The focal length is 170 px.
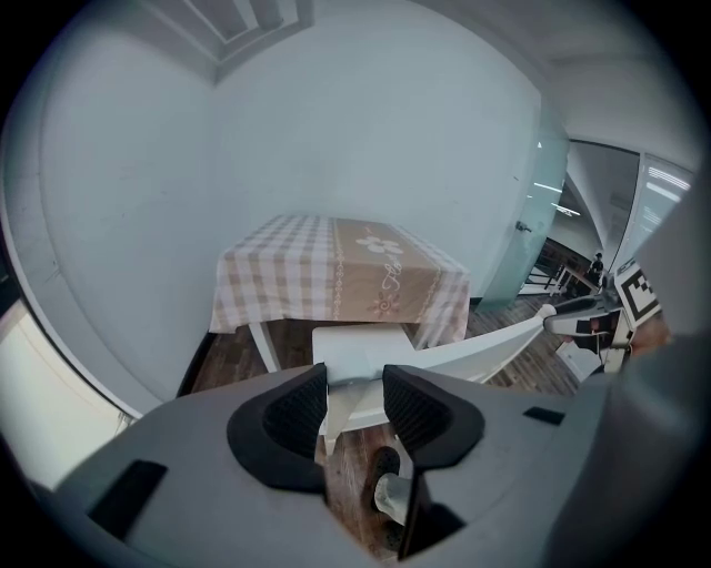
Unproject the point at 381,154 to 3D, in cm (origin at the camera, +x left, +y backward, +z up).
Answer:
(-15.3, -85.3, 76.3)

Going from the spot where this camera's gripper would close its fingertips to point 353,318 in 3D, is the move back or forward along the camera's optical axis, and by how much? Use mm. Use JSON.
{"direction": "forward", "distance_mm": 452}

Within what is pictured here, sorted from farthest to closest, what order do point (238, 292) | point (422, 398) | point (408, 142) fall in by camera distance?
1. point (408, 142)
2. point (238, 292)
3. point (422, 398)

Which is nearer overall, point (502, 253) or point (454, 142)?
point (454, 142)

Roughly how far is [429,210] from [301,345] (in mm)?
1278

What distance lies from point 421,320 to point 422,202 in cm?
84.6

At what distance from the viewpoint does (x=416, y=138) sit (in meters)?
0.817

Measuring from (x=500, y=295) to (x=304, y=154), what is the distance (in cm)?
228.7

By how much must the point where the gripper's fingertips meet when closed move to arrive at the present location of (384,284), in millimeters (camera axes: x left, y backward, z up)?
(-80, -391, 47)

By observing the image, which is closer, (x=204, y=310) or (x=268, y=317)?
(x=268, y=317)

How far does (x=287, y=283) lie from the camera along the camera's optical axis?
457mm

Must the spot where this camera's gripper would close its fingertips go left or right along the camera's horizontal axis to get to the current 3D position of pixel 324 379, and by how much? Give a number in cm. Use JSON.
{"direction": "left", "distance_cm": 2.7}

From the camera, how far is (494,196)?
1.094 meters

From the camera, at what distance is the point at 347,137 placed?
77.5 cm

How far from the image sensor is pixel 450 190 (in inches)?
40.36

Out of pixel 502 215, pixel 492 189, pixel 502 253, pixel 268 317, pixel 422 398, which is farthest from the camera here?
pixel 502 253

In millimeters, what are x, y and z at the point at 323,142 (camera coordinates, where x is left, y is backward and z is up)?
(179, -772, 786)

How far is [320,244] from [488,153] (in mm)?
1468

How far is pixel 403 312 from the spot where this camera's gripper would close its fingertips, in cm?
49.6

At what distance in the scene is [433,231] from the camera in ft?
3.851

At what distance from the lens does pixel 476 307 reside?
1685 millimetres

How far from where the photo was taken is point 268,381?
2.84 inches

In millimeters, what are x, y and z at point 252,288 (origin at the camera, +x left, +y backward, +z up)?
(304, -451, -19)

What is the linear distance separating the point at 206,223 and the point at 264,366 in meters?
0.968

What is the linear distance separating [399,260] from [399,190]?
0.717m

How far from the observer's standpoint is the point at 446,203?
1073 mm

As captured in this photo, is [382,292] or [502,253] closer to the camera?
[382,292]
